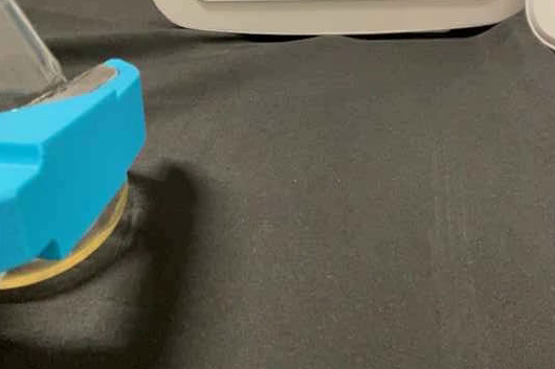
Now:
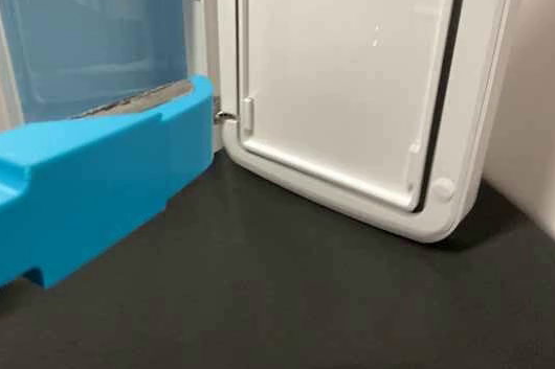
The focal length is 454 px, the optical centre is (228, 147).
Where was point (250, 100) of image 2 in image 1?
out of view
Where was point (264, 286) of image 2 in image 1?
out of view
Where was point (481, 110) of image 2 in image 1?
out of view
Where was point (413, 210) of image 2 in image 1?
out of view
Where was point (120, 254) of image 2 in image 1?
[347, 166]
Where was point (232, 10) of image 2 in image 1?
out of view
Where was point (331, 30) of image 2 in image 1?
out of view
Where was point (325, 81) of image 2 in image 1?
out of view
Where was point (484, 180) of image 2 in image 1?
out of view
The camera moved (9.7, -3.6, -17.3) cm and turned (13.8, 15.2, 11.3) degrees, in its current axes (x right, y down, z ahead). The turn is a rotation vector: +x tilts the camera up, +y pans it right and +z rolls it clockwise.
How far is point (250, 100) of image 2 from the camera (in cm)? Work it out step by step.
Same point in image 1: out of view, so can't triangulate
Depth ≈ 47.7 cm
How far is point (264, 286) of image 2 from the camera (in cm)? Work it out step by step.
Same point in image 1: out of view, so can't triangulate
Depth ≈ 34.4 cm
